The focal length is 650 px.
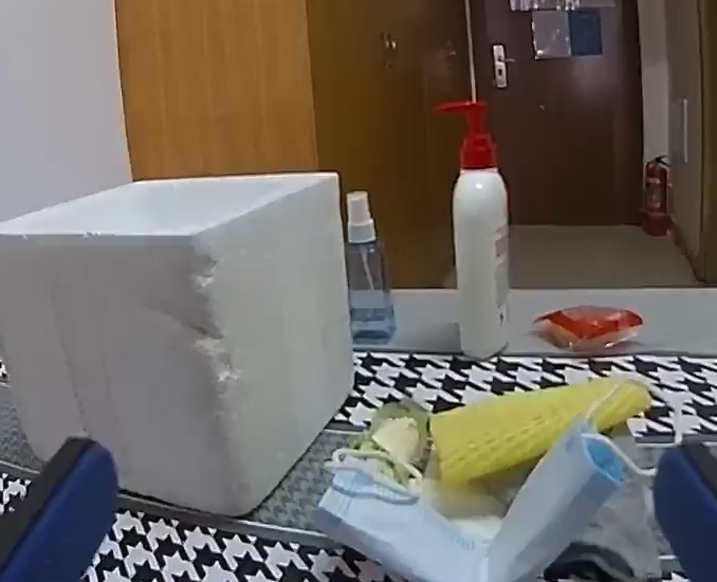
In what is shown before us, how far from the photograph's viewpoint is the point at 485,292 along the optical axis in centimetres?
49.0

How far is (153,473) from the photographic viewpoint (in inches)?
13.61

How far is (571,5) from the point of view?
3.465 m

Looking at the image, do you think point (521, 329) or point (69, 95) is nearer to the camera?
point (521, 329)

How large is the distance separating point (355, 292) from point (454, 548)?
305 millimetres

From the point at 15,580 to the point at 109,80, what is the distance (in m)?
1.799

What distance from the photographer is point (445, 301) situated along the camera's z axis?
644 millimetres

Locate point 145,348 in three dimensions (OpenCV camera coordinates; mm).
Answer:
(-108, 30, 316)

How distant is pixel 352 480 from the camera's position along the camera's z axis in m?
0.287

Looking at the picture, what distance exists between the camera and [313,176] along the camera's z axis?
42.4cm

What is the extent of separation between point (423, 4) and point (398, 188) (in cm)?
96.7

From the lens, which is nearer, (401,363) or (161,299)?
(161,299)

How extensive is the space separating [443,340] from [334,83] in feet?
4.185

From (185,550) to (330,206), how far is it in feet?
0.759

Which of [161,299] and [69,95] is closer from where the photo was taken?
[161,299]

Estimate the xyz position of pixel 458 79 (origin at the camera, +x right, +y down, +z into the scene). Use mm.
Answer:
(549, -1164, 3426)

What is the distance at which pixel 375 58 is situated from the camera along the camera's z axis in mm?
2023

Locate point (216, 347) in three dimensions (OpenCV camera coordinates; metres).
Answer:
(-0.068, 0.027, 0.306)

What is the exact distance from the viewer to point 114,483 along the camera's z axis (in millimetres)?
108

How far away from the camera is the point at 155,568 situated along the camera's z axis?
30.0cm

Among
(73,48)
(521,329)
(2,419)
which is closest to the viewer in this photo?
(2,419)

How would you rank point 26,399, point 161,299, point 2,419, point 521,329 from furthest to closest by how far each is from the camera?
point 521,329, point 2,419, point 26,399, point 161,299

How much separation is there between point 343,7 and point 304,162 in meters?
0.495
